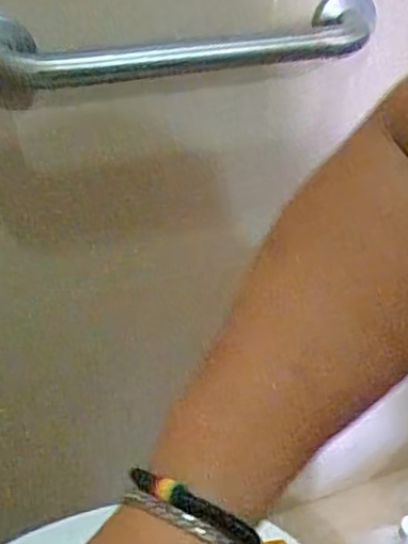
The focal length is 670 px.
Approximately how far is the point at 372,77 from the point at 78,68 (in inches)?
16.27

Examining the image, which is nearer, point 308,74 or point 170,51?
point 170,51

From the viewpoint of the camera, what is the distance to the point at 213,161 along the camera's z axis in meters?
0.836

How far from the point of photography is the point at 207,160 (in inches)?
32.70

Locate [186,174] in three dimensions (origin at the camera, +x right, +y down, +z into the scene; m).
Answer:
(-0.022, -0.123, 0.838)

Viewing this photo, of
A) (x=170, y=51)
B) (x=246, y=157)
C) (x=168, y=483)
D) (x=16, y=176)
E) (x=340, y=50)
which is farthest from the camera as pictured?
(x=246, y=157)

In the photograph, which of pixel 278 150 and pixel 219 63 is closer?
pixel 219 63

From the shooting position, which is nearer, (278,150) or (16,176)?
(16,176)

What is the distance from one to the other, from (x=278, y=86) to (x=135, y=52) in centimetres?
21.7

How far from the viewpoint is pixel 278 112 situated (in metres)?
0.808

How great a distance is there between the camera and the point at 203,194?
88.7cm

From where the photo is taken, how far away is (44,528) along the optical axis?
709 millimetres

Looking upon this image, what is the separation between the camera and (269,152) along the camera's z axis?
34.09 inches

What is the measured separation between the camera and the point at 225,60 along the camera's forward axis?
642 mm

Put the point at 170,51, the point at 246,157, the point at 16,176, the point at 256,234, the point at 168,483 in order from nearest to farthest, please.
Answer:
1. the point at 168,483
2. the point at 170,51
3. the point at 16,176
4. the point at 246,157
5. the point at 256,234

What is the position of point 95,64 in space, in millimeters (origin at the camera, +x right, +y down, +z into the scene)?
(-96, -186, 597)

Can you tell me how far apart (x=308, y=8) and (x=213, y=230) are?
323 millimetres

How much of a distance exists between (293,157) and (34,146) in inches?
13.72

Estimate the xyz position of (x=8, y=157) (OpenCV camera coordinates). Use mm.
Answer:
(-210, -124, 727)

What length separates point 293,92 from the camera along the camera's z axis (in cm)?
78.1

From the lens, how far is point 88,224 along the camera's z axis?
0.861 m

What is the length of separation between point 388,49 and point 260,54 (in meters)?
0.249

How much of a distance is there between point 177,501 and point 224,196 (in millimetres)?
688
